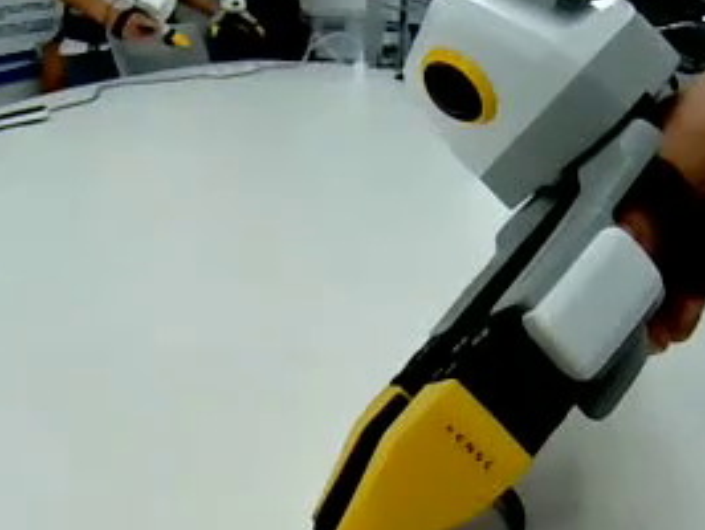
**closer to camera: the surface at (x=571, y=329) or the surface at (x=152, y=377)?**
The surface at (x=571, y=329).

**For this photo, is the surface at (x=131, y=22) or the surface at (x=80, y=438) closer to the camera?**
The surface at (x=80, y=438).

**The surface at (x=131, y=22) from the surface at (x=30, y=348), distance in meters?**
Approx. 1.318 meters.

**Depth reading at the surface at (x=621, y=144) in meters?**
Approx. 0.133 meters.

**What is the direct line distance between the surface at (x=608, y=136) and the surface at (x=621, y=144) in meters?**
Approx. 0.011 meters.

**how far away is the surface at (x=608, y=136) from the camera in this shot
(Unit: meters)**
Approx. 0.143 meters.

